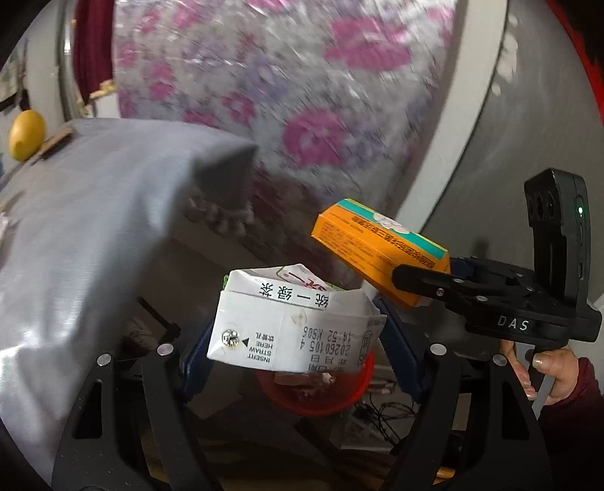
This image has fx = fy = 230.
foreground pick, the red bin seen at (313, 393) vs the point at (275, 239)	the red bin seen at (313, 393)
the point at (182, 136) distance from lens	19.0 cm
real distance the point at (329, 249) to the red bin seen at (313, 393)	39.6 cm
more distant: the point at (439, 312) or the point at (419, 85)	the point at (439, 312)
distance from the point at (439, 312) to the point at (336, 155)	57.6 cm
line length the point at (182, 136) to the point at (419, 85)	27.3 cm
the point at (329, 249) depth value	19.6 cm
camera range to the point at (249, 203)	34.6 cm
